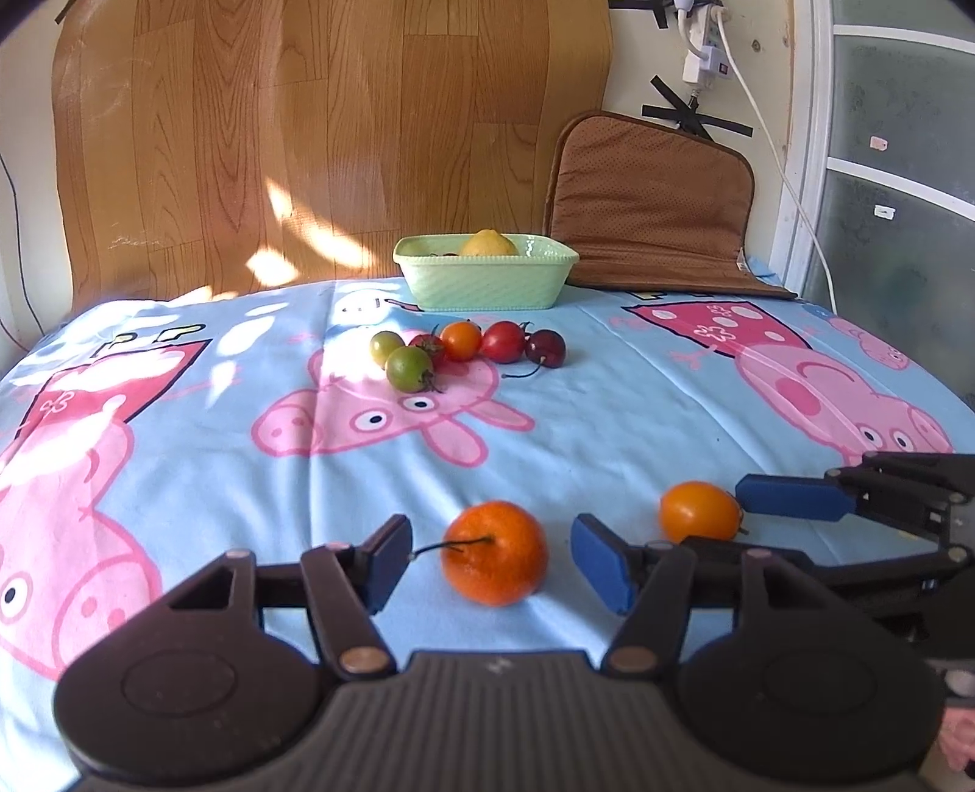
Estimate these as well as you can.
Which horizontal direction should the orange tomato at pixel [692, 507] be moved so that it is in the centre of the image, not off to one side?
Left
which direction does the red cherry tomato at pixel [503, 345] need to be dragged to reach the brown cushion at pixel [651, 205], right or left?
Right
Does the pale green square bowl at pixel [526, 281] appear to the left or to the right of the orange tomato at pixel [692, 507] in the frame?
Left
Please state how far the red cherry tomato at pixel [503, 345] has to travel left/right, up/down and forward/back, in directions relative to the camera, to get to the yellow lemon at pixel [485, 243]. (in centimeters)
1.6 cm to the left, 13.2 cm up, 14.4 cm forward
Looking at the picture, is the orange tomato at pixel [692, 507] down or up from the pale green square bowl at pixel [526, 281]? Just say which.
Down
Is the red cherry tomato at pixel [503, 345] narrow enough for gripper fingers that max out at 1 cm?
No
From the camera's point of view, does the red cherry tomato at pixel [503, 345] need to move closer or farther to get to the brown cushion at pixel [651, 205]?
Farther
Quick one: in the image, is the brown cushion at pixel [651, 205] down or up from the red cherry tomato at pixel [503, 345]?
Up
